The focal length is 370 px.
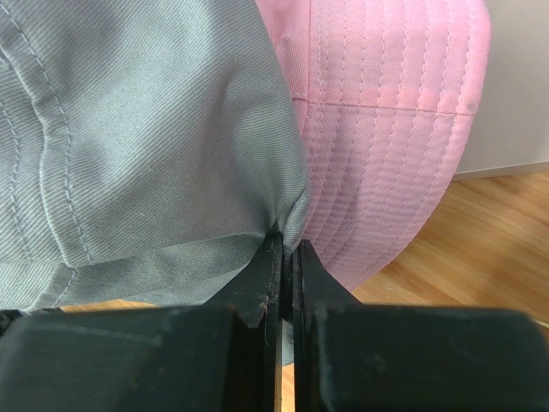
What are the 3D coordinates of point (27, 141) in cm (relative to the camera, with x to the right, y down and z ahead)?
(-6.4, -1.7, 9.8)

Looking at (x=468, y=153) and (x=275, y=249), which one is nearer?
(x=275, y=249)

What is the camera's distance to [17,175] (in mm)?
97

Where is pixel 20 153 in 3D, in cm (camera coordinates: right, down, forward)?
(-6.6, -1.4, 9.8)

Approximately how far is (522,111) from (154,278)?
9.97 inches

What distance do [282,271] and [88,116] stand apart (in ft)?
0.23

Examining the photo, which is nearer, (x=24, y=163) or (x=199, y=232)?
(x=24, y=163)

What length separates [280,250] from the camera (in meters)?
0.12

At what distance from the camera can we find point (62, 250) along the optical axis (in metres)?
0.10

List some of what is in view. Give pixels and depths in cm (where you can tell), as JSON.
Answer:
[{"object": "grey brim", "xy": [288, 230], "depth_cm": 12.7}, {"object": "pink brim", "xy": [377, 129]}]

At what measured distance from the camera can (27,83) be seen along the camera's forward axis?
9.4 cm

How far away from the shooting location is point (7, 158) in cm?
9.7

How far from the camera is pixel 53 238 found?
98 mm

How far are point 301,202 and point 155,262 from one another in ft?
0.18

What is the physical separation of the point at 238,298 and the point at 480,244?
0.25 m

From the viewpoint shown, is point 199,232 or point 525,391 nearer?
point 525,391

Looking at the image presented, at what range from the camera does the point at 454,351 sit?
0.102 ft

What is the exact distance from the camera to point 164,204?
0.357 ft
